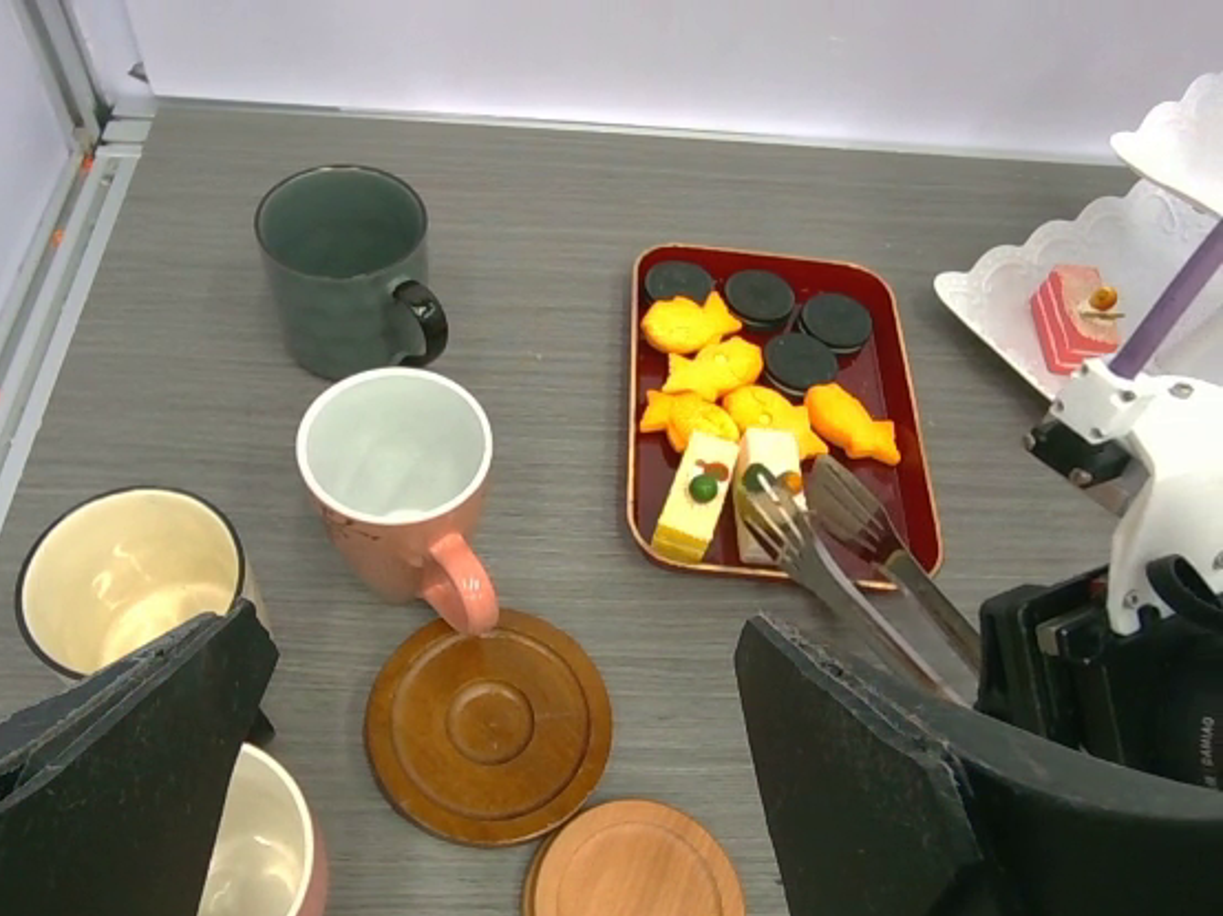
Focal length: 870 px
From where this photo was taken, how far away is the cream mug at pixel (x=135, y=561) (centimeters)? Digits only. 38.7
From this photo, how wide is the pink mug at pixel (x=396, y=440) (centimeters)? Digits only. 6.5
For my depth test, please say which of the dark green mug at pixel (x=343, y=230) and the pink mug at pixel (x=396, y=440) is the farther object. dark green mug
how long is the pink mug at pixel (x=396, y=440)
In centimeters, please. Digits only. 11.0
